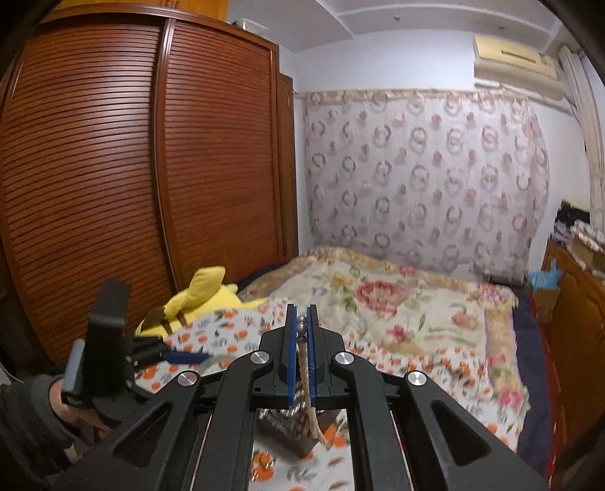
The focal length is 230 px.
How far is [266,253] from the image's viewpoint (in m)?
1.353

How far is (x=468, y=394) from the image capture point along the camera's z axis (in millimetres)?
428

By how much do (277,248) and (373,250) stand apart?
107.5cm

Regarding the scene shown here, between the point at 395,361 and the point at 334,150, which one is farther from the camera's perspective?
the point at 334,150

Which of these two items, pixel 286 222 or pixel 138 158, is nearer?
pixel 138 158

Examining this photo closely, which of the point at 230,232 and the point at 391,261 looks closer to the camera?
the point at 230,232

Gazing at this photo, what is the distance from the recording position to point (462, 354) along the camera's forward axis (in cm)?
50.7

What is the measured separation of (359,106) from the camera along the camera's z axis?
5.688 feet

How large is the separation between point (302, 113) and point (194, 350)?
231.3 cm

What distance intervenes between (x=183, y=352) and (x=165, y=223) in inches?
28.51

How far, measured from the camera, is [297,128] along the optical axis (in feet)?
6.851

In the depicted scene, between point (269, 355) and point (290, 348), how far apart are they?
0.034 ft

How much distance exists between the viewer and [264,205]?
4.176ft

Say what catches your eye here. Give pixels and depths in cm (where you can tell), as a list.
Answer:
- braided necklace [303, 368]
- blurred box [287, 423]: 23.2 cm
- cloth [242, 325]: 48.7 cm
- silver bead [301, 323]

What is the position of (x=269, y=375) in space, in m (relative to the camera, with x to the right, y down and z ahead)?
(-0.011, 0.043, 0.075)

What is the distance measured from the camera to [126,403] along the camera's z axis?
0.120 m

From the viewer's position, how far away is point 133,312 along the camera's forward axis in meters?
0.752

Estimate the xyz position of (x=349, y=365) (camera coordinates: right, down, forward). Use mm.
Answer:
(17, 39, 75)
